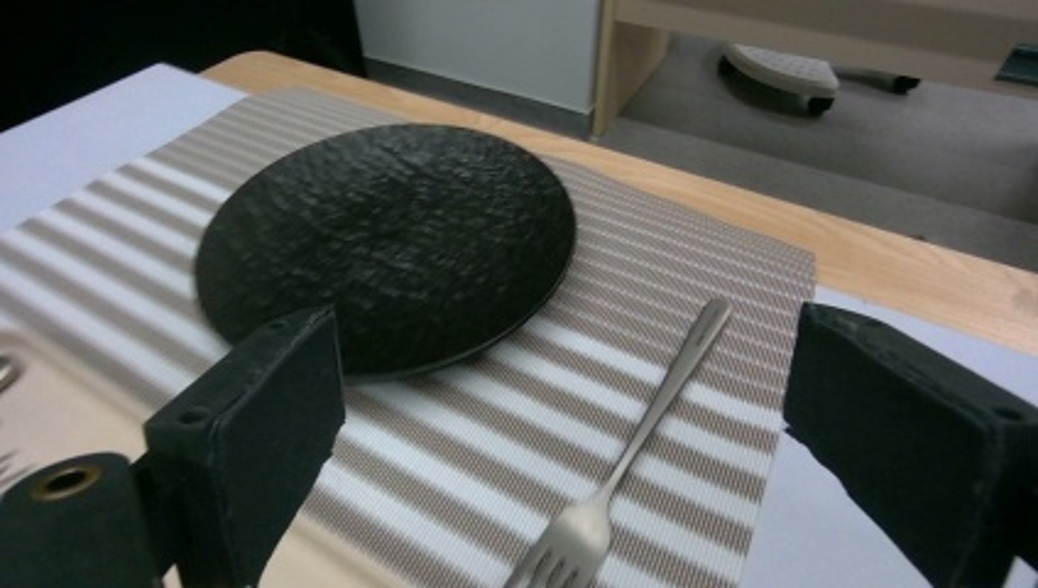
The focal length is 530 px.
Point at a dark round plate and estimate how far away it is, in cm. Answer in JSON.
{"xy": [405, 224], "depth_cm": 32.0}
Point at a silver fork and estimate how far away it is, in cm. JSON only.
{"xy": [564, 557], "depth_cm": 20.0}
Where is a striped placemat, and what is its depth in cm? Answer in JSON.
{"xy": [481, 442], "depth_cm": 23.4}
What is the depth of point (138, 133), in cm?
41.0
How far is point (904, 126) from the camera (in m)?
1.508
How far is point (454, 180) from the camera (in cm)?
34.1
